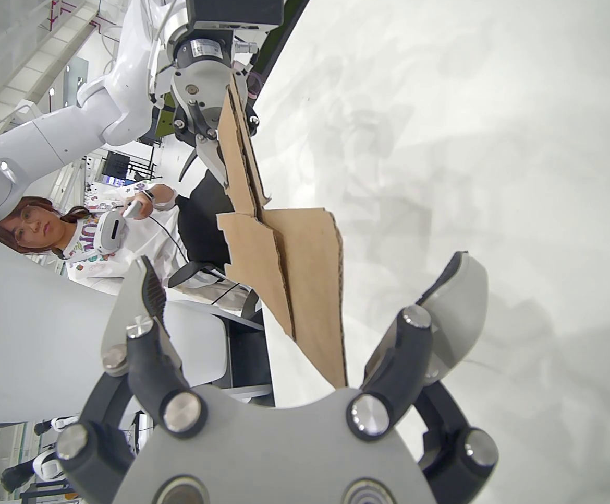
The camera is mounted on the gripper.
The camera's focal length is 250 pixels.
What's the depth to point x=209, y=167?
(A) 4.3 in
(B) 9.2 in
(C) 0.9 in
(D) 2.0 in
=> B
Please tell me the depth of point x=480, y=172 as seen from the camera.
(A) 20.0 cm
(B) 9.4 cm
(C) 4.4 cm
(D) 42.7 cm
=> A
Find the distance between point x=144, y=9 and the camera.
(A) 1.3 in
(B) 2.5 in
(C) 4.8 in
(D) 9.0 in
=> D
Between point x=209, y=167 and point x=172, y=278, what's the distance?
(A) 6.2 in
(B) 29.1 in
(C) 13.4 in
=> B
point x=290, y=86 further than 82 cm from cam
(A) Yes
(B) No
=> B
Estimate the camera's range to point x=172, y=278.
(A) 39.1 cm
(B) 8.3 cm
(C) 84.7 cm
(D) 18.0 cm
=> C
